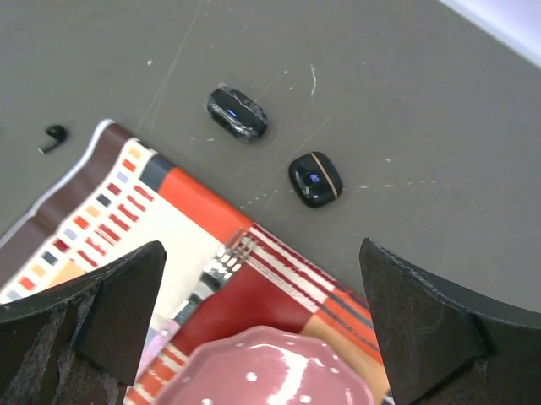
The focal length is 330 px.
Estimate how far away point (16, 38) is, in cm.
35.1
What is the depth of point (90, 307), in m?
0.09
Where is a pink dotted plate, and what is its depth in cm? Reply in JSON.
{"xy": [265, 366], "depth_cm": 28.0}
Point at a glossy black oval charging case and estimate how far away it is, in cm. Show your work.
Position in the image: (314, 177)
Endpoints: (302, 156), (328, 203)
Size in pixels = √((328 − 302)² + (203 − 156)²) = 54 px
Actual size ≈ 5.2 cm
Depth = focal length × actual size / size in pixels = 330 × 5.2 / 54 = 31.8 cm
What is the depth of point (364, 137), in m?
0.36
